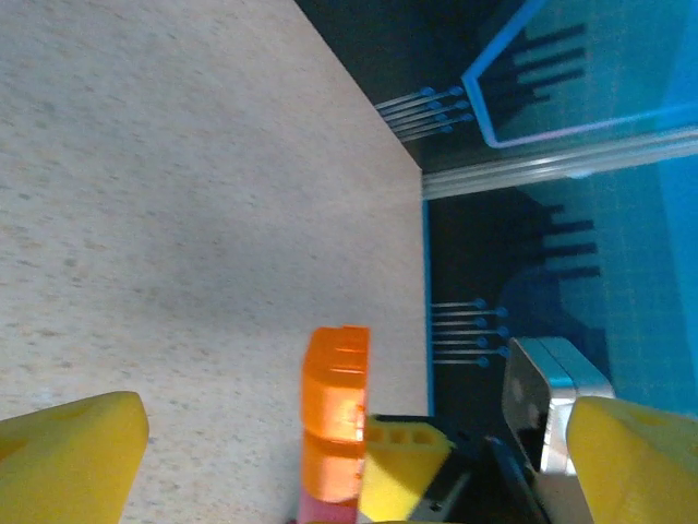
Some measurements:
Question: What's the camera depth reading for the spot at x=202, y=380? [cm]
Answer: Approx. 30.3 cm

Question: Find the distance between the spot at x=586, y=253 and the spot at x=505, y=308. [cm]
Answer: Approx. 17.0 cm

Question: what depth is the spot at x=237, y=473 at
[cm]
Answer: Approx. 32.3 cm

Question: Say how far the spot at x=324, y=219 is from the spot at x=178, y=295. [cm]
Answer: Approx. 22.5 cm

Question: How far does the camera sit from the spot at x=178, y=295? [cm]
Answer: Approx. 29.2 cm

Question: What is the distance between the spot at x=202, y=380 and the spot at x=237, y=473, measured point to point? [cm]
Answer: Approx. 8.2 cm

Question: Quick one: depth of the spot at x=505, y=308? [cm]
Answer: Approx. 79.2 cm

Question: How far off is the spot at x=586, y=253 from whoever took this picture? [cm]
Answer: Approx. 75.2 cm

